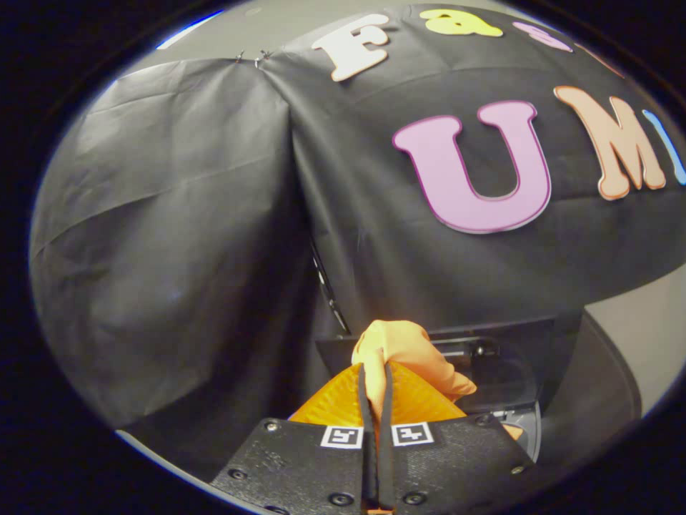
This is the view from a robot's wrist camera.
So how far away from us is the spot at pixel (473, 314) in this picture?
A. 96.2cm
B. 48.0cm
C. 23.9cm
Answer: B. 48.0cm
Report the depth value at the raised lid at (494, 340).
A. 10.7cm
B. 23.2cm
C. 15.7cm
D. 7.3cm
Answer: B. 23.2cm
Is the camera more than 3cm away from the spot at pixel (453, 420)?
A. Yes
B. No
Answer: A. Yes
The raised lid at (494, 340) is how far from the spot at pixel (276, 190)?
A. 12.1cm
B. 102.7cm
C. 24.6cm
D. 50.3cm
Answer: D. 50.3cm
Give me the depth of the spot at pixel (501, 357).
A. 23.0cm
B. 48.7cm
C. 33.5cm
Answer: A. 23.0cm
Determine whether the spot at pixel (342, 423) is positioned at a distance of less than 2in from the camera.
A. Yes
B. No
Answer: B. No
